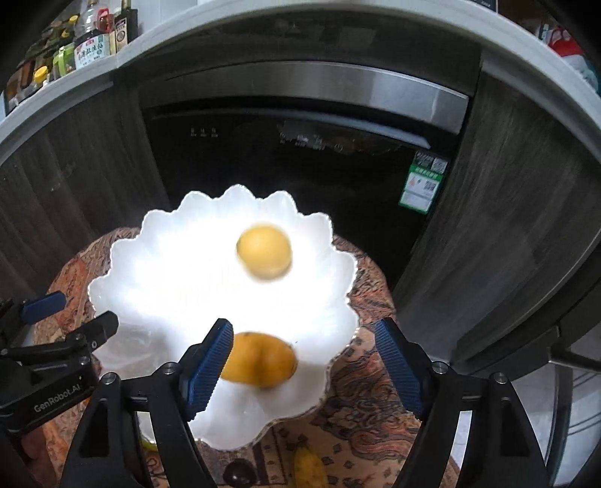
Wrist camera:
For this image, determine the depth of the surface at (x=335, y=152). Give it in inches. 11.4
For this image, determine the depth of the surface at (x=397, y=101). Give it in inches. 8.0
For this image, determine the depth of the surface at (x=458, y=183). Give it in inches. 9.4
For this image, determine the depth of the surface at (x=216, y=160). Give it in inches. 15.0
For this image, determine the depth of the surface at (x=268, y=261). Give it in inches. 9.4
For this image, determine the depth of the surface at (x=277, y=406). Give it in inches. 5.9
